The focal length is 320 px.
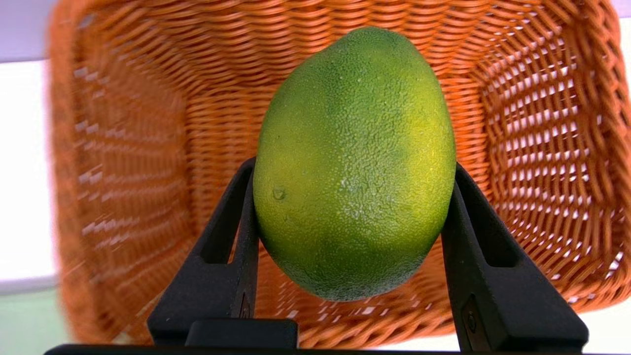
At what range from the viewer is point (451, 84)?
0.812 ft

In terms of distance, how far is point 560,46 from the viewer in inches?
7.78

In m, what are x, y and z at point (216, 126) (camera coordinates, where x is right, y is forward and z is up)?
(-0.075, 0.236, 0.039)

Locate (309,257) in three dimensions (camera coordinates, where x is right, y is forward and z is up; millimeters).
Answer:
(-2, 87, -21)

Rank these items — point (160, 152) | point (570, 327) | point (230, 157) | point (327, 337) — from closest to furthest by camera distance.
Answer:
point (570, 327) < point (327, 337) < point (160, 152) < point (230, 157)

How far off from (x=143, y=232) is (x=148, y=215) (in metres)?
0.011

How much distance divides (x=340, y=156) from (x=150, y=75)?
182 mm

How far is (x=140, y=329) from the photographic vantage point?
0.161m

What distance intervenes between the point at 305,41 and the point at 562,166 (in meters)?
0.179

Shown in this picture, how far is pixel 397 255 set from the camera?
8.6cm

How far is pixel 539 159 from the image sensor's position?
210 millimetres

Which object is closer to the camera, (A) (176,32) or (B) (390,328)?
(B) (390,328)

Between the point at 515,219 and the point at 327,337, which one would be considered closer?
the point at 327,337

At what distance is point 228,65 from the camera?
219 millimetres

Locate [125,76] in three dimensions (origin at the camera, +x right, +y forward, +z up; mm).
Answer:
(-115, 189, 61)

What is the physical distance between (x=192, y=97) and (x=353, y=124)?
19.4 centimetres

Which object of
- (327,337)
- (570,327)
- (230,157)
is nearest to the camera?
(570,327)

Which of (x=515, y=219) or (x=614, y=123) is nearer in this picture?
(x=614, y=123)

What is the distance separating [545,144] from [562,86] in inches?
1.46

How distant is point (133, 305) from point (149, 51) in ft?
0.491

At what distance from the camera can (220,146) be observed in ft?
0.771

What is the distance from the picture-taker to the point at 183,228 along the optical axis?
0.728 feet

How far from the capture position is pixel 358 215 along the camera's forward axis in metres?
0.080
